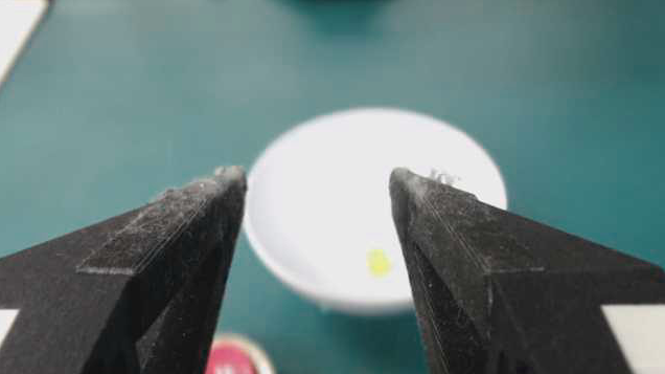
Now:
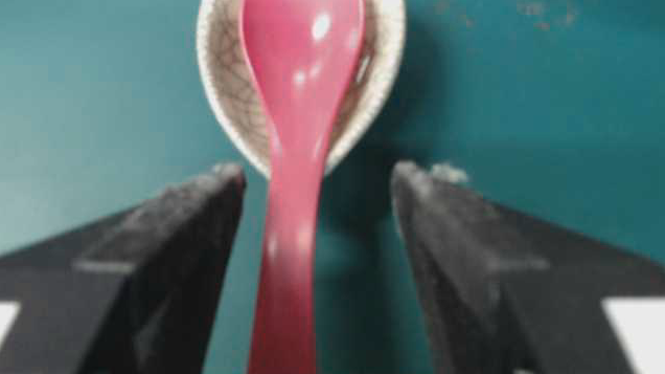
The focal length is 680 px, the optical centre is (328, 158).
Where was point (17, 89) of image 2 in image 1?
out of view
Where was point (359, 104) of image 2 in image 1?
out of view
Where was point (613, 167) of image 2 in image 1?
out of view
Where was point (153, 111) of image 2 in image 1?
out of view
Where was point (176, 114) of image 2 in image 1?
out of view
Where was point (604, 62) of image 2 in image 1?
out of view
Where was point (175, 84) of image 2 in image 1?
out of view
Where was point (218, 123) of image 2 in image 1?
out of view
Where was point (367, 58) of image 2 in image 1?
out of view
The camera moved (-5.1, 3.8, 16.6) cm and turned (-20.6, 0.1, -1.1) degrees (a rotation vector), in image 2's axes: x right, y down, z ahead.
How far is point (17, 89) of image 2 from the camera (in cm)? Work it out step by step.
Same point in image 1: out of view, so can't triangulate
Depth ≈ 22.6 cm
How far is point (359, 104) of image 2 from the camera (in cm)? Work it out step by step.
Same point in image 1: out of view, so can't triangulate
Depth ≈ 19.5 cm
